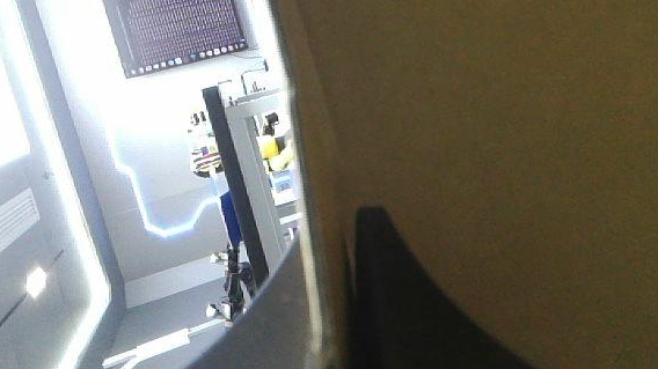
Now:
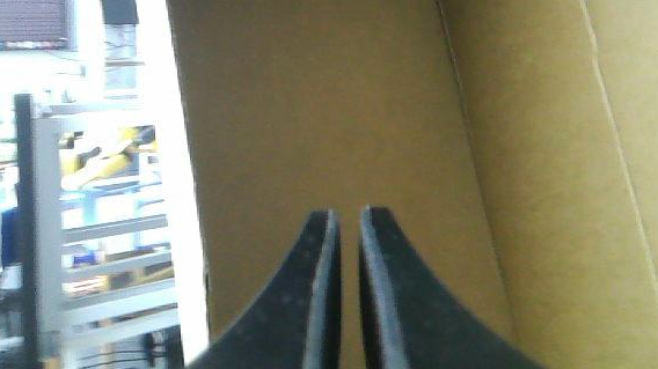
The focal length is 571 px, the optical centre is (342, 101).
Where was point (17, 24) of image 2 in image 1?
[204, 36]
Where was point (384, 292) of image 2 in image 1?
on the gripper
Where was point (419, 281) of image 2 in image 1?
on the gripper
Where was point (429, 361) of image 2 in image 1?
on the gripper
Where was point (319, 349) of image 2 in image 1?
on the gripper
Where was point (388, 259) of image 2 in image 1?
on the gripper
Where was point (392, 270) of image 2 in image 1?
on the gripper
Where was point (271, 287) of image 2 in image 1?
on the gripper
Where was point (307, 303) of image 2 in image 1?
on the gripper
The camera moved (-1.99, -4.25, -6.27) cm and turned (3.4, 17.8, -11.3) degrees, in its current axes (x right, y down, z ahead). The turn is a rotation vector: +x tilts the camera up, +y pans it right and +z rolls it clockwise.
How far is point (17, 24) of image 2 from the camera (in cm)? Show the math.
Match in image 1: (204, 36)
Lens distortion: small
Without the rotation = (204, 36) rotated by (-3.4, -17.8, 11.3) degrees = (12, 16)
Shift in y = 16 - 24 = -8 px, too small to triangulate
Estimated depth ≈ 316.0 cm
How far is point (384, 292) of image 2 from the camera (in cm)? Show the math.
Match in image 1: it moves with the camera, so can't triangulate
Estimated depth ≈ 8.4 cm
